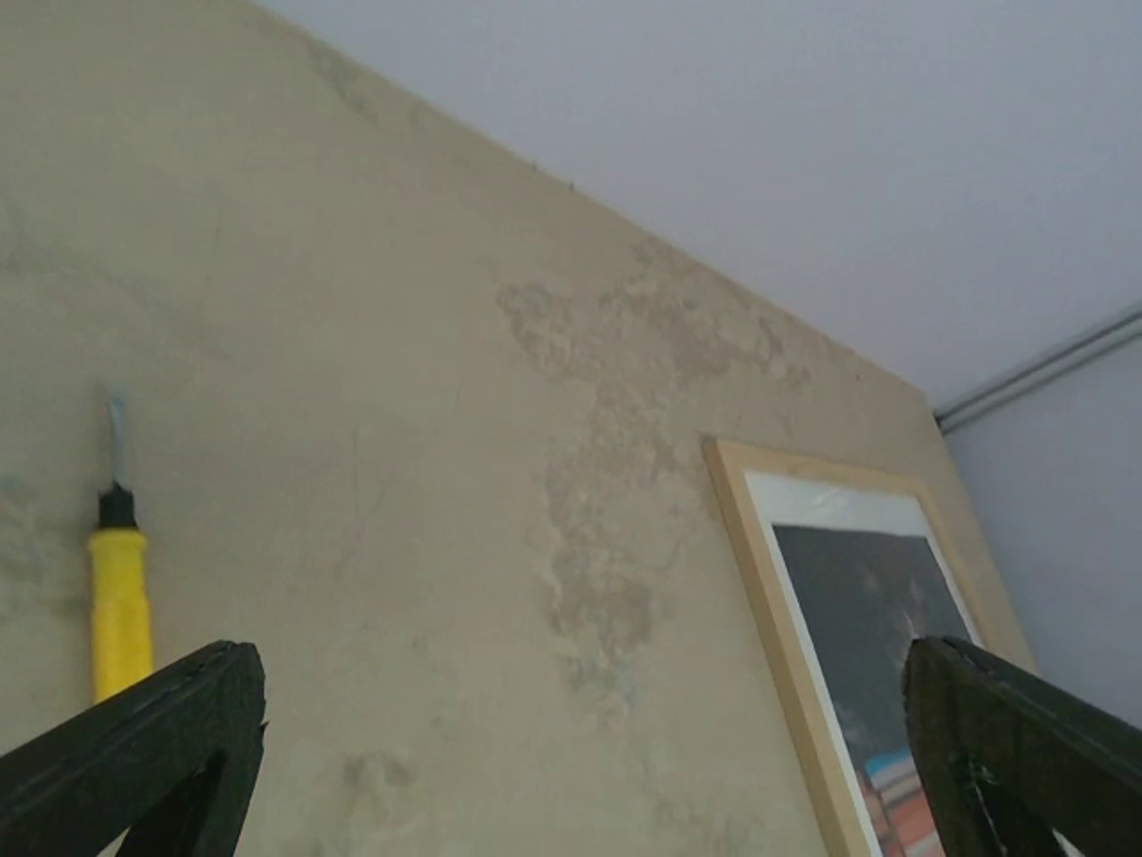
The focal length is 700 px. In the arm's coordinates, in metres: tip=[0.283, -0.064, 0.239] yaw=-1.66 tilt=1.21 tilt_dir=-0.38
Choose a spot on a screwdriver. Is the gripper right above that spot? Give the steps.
Screwdriver: at (120, 611)
Where the gripper would land: (196, 854)
Error right in the picture ≈ -0.052 m
Error up in the picture ≈ 0.071 m
Picture right, in the arm's axes = (cos(yaw), sin(yaw)) = (cos(-1.66), sin(-1.66)) = (-0.089, -0.996)
Picture up, in the arm's axes = (-sin(yaw), cos(yaw)) = (0.996, -0.089)
Move = error right × picture right + error up × picture up = -0.052 × (-0.089, -0.996) + 0.071 × (0.996, -0.089) = (0.075, 0.045) m
Goal = tip + move = (0.283, -0.064) + (0.075, 0.045) = (0.358, -0.019) m
Length of the move = √(0.075² + 0.045²) = 0.087 m
Lined up (within 0.02 m)? 0.087 ≥ 0.02, so no
